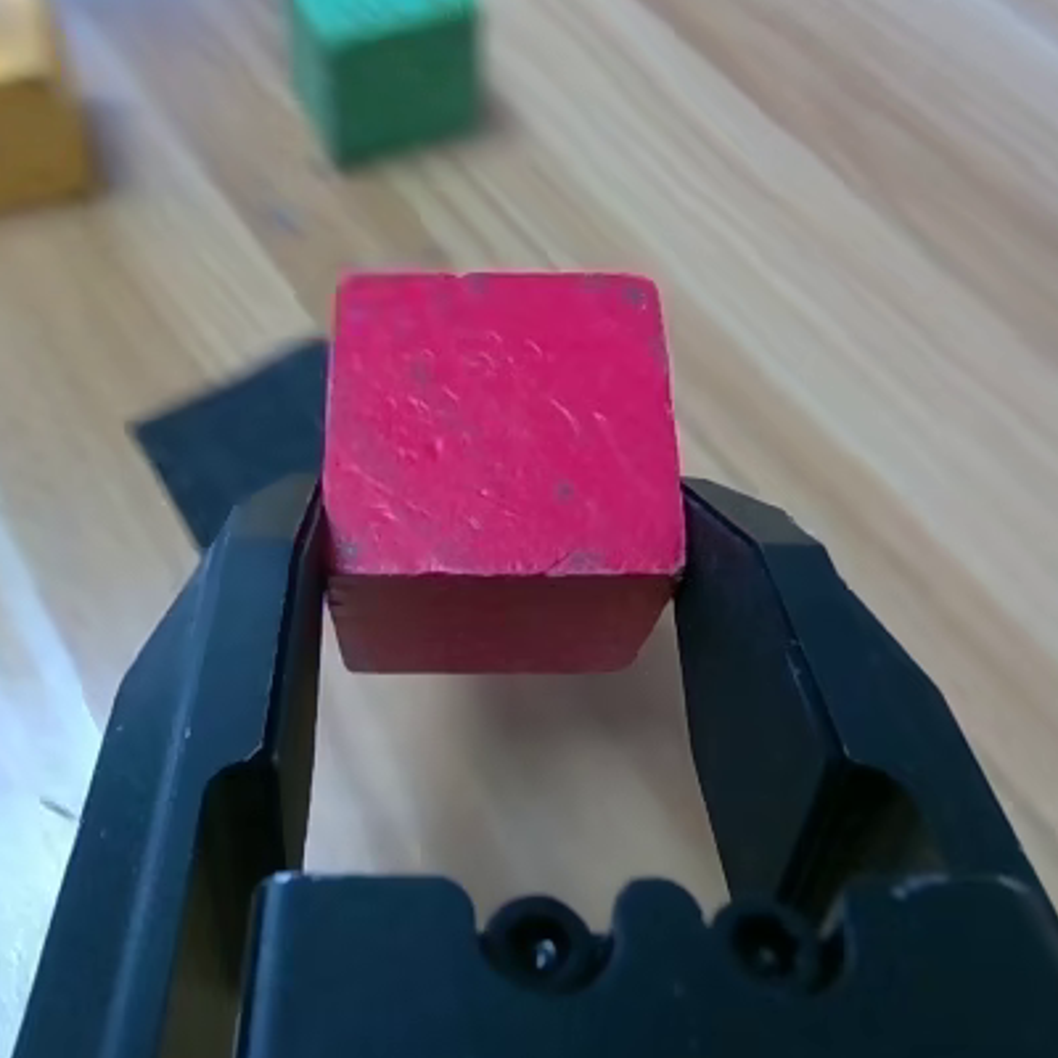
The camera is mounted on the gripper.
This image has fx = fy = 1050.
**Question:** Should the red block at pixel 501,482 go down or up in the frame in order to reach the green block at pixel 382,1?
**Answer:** Up.

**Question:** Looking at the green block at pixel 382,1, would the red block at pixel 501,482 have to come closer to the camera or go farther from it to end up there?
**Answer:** Farther.

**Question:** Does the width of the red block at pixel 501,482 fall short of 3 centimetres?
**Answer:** No.

